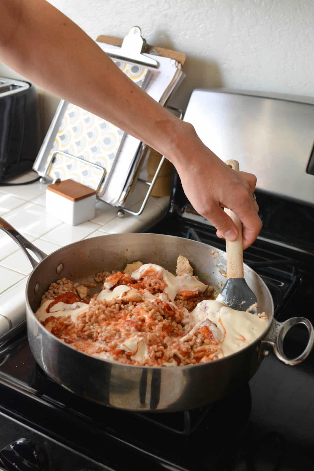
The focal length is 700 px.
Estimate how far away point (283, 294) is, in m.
1.02
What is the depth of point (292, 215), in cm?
107.4
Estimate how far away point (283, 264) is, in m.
1.08
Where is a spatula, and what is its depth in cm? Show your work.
Location: (235, 269)
Endpoints: (229, 160), (239, 310)
Apparent size = sqrt((239 - 229)^2 + (310 - 160)^2) = 150 px
Physical size ≈ 19.8 cm
Depth = focal length * physical size / apparent size = 700 * 19.8 / 150 = 92.4 cm
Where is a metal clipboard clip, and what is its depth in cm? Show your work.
Location: (132, 49)
Endpoints: (101, 46), (158, 64)
Apparent size = sqrt((158 - 101)^2 + (64 - 46)^2) = 60 px
Physical size ≈ 10.1 cm
Depth = focal length * physical size / apparent size = 700 * 10.1 / 60 = 117.8 cm
